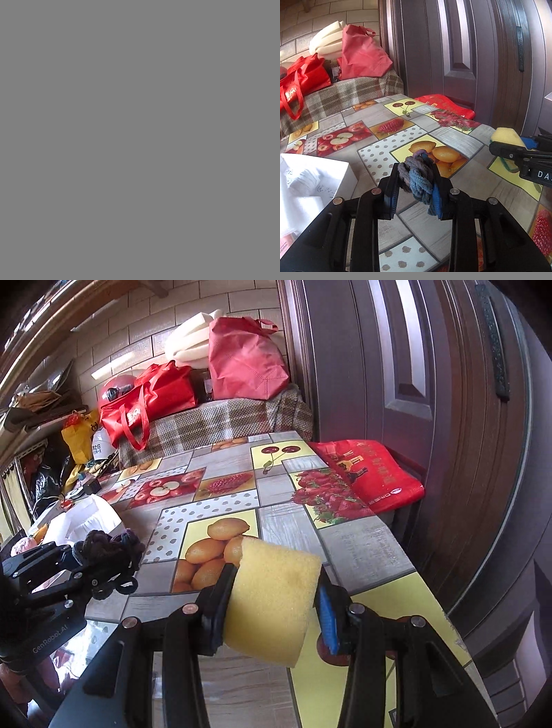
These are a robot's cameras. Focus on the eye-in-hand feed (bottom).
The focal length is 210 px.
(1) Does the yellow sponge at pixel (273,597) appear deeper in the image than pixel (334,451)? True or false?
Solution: False
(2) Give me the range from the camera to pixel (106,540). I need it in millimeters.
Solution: It's about 128mm away.
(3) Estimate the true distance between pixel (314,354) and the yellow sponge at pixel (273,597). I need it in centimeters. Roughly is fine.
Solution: I get 70cm.
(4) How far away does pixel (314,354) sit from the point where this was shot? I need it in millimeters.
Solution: About 519mm.
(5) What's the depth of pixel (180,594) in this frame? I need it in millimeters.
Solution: Depth: 181mm.
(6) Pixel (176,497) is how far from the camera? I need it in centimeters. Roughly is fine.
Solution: Around 35cm.
